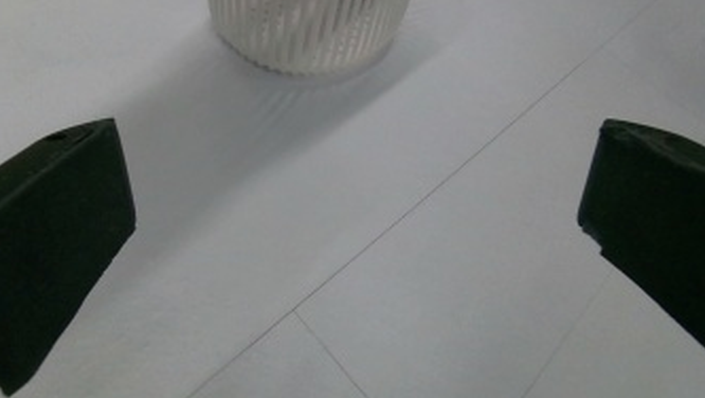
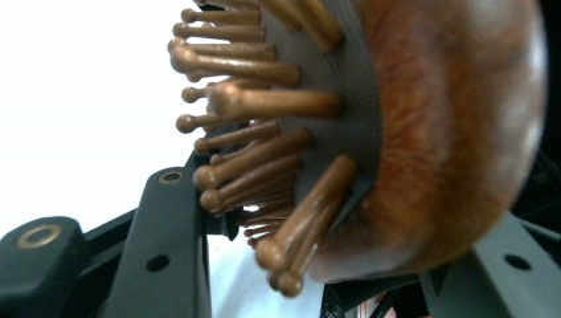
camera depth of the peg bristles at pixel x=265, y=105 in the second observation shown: 2.4 inches.
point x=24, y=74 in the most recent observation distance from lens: 8.2 inches.
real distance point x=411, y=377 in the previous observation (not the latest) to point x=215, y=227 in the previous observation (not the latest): 4.3 inches.
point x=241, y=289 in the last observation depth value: 9.3 inches.
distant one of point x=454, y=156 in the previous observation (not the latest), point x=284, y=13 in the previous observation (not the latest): Point x=454, y=156 in the previous observation (not the latest).
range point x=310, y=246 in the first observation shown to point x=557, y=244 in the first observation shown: 5.2 inches.
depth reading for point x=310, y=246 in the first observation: 8.5 inches.
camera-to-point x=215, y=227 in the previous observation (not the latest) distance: 8.3 inches.
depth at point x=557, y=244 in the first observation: 9.8 inches.
